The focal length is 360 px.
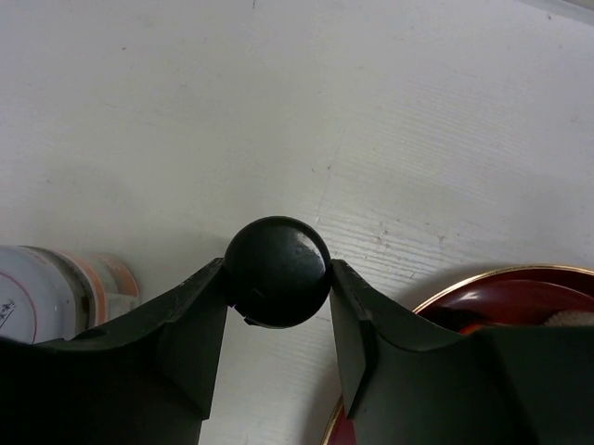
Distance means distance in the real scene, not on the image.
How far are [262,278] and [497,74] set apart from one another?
9.93 inches

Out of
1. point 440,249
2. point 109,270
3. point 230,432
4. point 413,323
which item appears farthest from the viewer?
point 440,249

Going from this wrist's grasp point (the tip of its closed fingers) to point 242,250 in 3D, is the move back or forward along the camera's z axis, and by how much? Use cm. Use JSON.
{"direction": "back", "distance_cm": 1.9}

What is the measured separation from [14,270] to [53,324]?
25 millimetres

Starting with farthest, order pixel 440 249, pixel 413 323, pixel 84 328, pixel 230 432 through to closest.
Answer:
1. pixel 440 249
2. pixel 230 432
3. pixel 84 328
4. pixel 413 323

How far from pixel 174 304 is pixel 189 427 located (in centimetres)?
3.2

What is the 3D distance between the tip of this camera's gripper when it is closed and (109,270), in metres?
0.101

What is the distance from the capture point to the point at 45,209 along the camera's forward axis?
0.225m

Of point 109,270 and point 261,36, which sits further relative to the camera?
point 261,36

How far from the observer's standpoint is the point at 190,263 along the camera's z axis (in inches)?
9.08

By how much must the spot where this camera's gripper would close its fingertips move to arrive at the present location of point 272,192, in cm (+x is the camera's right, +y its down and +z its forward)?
(-0.7, -4.0, 9.1)

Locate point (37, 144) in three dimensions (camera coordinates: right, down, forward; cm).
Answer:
(-16.2, -5.3, 22.9)

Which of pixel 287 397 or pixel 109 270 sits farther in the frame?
pixel 287 397

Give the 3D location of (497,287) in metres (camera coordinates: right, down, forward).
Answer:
(0.140, 0.041, 0.243)

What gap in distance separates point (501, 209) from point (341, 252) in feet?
0.399

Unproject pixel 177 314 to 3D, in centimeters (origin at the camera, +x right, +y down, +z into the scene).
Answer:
(-2.7, 2.1, 8.8)

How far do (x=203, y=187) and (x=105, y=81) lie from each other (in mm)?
97

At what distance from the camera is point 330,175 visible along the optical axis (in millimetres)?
246

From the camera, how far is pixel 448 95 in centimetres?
26.1

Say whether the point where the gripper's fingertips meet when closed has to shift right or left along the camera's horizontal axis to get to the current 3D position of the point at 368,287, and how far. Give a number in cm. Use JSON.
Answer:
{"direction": "right", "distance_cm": 2.9}

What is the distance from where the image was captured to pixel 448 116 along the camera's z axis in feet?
0.851

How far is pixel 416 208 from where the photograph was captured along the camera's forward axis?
0.250 meters

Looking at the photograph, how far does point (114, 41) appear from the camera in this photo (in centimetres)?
24.1

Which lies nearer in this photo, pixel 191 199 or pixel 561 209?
pixel 191 199

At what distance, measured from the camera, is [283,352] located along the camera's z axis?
231 mm

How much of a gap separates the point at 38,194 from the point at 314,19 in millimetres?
220

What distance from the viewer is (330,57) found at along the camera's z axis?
0.836 ft
